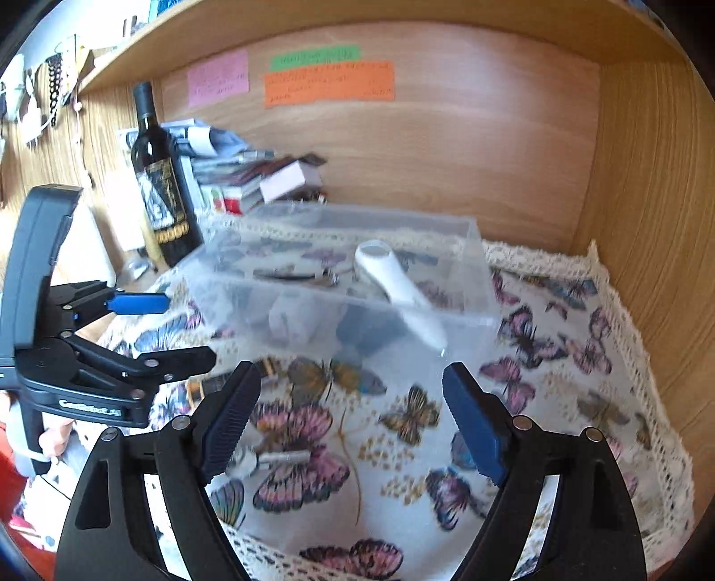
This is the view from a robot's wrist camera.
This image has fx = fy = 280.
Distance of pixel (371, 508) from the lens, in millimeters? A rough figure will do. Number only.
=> 127
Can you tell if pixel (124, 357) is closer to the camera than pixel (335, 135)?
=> Yes.
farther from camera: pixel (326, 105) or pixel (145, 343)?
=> pixel (326, 105)
